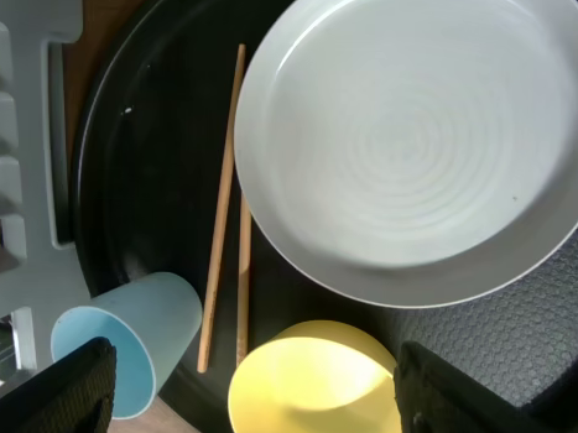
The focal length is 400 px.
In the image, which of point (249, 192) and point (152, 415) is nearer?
point (249, 192)

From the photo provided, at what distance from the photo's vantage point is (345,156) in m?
0.245

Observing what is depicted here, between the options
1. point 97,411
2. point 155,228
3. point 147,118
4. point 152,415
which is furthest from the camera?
point 152,415

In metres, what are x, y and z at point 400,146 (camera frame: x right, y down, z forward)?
(0.063, -0.040, 0.235)

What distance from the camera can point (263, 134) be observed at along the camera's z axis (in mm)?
249

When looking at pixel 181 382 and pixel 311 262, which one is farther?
pixel 181 382

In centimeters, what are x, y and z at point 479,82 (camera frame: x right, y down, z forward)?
(9.9, -7.0, 21.7)

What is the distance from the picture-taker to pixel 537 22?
202 mm

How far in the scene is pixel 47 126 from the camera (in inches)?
10.20

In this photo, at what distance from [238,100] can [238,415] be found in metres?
0.205

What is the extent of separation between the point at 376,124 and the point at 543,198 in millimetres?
95

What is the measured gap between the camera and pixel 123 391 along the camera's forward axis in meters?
0.250

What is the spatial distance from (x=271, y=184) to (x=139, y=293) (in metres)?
0.111

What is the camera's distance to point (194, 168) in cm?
27.4

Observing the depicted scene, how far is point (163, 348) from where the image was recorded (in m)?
0.236

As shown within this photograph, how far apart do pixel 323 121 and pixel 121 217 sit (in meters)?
0.171

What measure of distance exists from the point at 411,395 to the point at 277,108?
192mm

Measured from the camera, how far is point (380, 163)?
240mm

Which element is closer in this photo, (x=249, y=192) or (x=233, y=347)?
(x=249, y=192)

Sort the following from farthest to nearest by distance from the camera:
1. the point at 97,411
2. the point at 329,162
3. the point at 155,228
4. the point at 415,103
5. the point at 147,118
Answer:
the point at 155,228
the point at 147,118
the point at 329,162
the point at 415,103
the point at 97,411

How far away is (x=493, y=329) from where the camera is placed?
9.79 inches

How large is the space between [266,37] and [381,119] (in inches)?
3.12

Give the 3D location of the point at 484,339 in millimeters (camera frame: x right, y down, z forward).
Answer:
(117, 74, 251)
